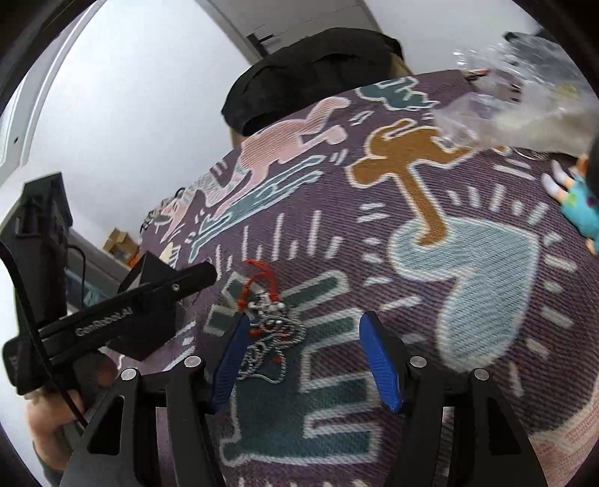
Is point (x=427, y=342) further back in the scene than point (x=159, y=182)? Answer yes or no.

No.

i need the depth for point (x=266, y=253)
(in centimetres) Tell me briefly.

About 22.5 cm.

Distance of point (x=258, y=413) from the lens? (in centimetres) Tell me briefly.

Its depth is about 13.6 cm.

